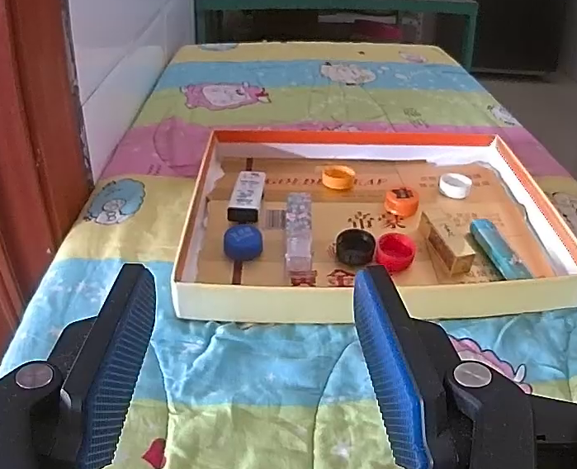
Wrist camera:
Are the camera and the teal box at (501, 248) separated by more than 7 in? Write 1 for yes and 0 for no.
1
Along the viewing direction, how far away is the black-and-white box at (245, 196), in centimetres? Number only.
42.0
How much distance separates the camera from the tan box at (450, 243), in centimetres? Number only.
37.8
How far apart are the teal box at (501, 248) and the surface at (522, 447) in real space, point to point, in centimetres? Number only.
34.2
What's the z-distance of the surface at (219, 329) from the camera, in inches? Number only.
12.9
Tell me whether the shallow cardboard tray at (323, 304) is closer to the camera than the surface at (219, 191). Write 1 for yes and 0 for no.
1
